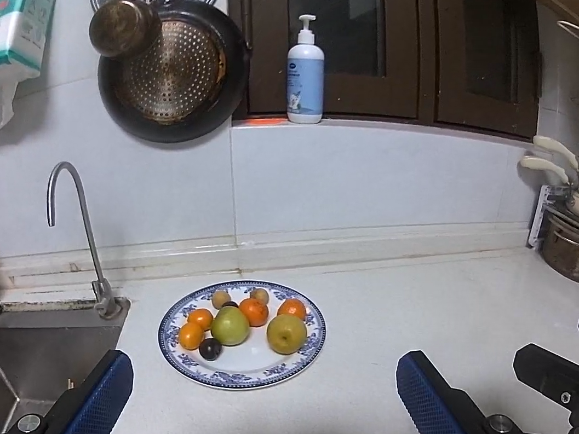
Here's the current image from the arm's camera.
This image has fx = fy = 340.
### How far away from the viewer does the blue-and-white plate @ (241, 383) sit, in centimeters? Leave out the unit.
34.7

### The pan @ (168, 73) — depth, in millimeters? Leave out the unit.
402

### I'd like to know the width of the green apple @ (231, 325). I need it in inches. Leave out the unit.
1.8

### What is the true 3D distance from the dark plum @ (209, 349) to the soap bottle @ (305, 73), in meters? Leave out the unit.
0.428

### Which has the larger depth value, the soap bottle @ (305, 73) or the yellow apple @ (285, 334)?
soap bottle

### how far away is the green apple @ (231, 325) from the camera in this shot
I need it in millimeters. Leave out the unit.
403

